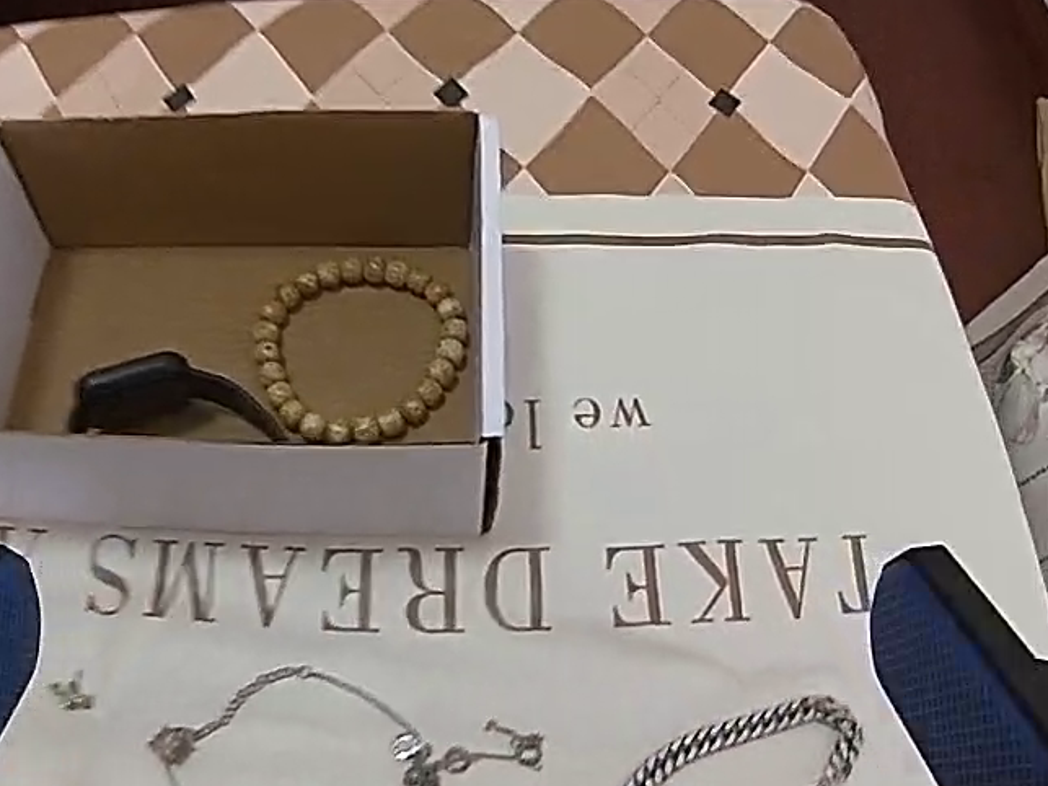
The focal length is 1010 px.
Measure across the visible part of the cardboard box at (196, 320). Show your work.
Actual span ≈ 13.9 cm
Endpoints: (196, 116), (196, 530)
Span in the image = 530 - 116 = 414 px
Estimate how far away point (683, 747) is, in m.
0.275
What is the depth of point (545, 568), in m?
0.310
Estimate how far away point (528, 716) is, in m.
0.282
